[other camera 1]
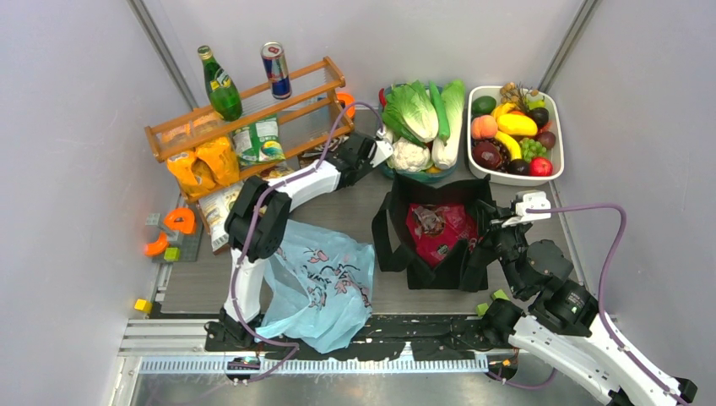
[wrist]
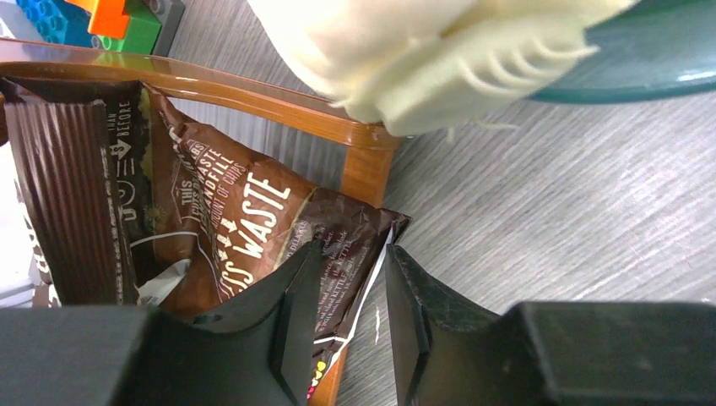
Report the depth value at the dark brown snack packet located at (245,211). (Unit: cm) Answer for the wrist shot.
15.8 cm.
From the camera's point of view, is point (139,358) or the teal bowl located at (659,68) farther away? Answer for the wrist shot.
The teal bowl located at (659,68).
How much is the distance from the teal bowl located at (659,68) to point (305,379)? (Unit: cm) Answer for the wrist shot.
11.1 cm.
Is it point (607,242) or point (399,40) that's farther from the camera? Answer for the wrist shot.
Point (607,242).
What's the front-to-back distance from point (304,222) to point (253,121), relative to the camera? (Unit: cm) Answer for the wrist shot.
6.5 cm.
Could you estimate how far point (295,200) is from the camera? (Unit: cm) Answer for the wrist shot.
15.4 cm.
